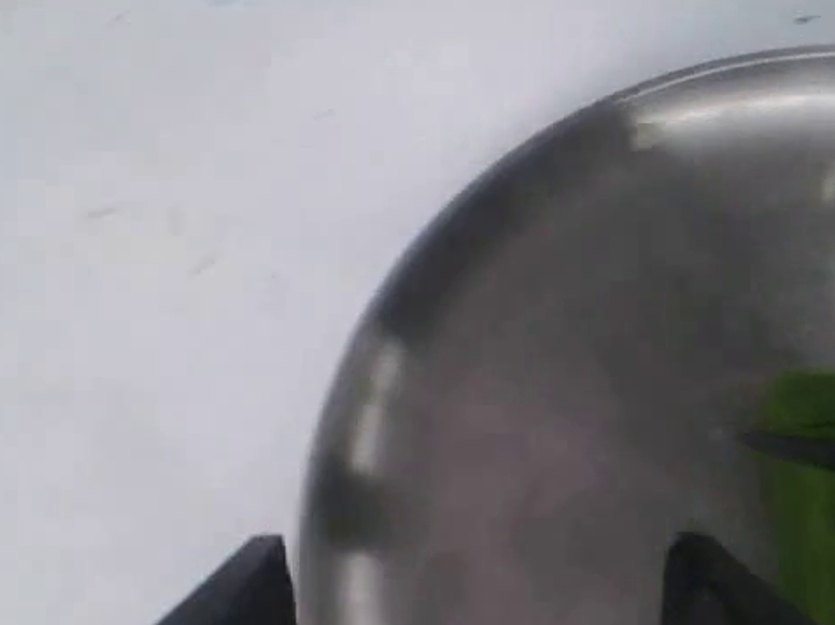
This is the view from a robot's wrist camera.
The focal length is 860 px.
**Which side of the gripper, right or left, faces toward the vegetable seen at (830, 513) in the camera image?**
Right.

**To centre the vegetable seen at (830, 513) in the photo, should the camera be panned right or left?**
Right.

